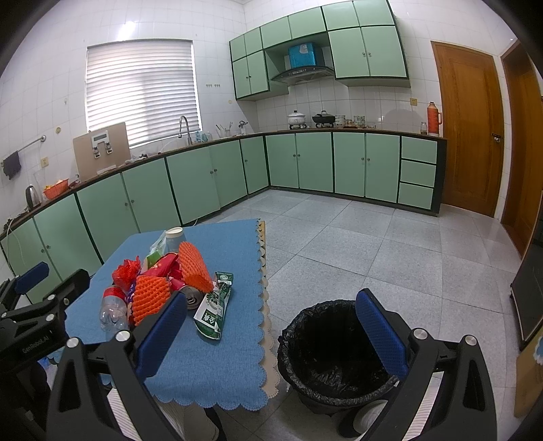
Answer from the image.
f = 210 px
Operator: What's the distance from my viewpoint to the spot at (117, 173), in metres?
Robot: Roughly 1.305 m.
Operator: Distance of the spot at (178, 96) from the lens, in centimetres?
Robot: About 196.5 cm from the camera.
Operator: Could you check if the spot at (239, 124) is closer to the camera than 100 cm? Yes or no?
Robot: no
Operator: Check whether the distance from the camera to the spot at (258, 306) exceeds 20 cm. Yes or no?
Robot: yes
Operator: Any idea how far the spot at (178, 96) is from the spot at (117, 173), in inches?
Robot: Around 53.5 in, point to point.
